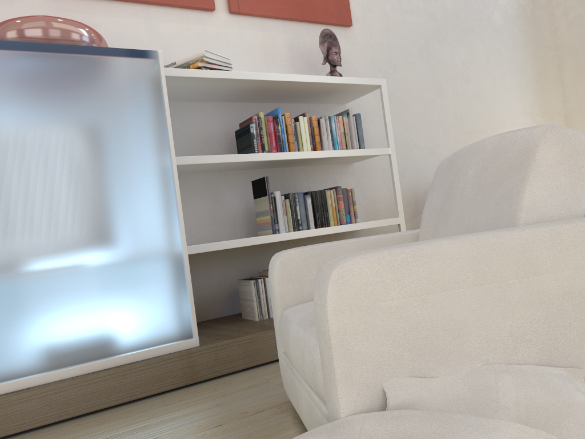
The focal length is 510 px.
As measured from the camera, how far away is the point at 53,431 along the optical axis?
6.34 ft

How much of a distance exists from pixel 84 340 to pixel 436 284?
158cm

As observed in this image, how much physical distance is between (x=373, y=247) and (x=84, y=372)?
1.29 m

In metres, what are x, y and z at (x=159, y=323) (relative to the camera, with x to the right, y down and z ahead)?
(-0.60, 0.47, 2.27)

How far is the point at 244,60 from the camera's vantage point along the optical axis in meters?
3.37

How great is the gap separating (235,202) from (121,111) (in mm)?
1129

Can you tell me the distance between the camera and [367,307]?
1.09 m

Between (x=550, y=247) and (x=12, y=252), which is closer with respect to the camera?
(x=550, y=247)

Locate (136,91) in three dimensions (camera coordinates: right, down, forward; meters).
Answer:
(-0.71, -0.58, 2.31)

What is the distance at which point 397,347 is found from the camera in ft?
3.62

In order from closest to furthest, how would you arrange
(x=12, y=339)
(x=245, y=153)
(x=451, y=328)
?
1. (x=451, y=328)
2. (x=12, y=339)
3. (x=245, y=153)

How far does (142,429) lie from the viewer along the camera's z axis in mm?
1831

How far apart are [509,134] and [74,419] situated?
6.34 ft

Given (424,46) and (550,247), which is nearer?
(550,247)

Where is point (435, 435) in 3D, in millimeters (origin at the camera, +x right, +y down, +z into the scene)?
(265, 399, 937)

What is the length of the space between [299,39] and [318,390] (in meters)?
2.91

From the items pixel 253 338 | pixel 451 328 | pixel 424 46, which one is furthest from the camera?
pixel 424 46

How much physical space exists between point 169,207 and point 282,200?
32.7 inches

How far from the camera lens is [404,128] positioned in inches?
160

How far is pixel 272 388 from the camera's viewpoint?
211 centimetres

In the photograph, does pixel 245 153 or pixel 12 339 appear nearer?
pixel 12 339

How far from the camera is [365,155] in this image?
324cm

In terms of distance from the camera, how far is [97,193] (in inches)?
86.0
